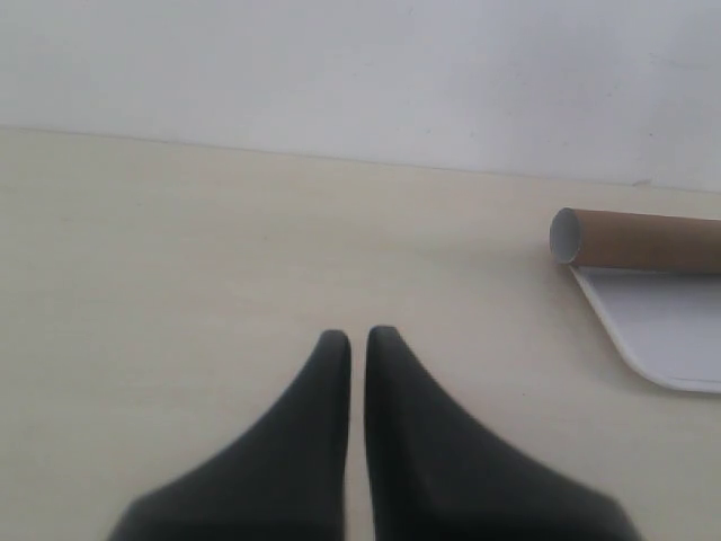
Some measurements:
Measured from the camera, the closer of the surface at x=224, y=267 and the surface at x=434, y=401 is the surface at x=434, y=401.
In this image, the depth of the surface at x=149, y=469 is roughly 301 mm.
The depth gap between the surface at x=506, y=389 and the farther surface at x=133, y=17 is 222 mm.
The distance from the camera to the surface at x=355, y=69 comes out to 621 mm.
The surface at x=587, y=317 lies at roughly 451 mm from the camera.
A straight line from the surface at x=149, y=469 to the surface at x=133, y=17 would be 484 mm long.
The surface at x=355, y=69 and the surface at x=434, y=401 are 579 mm apart.
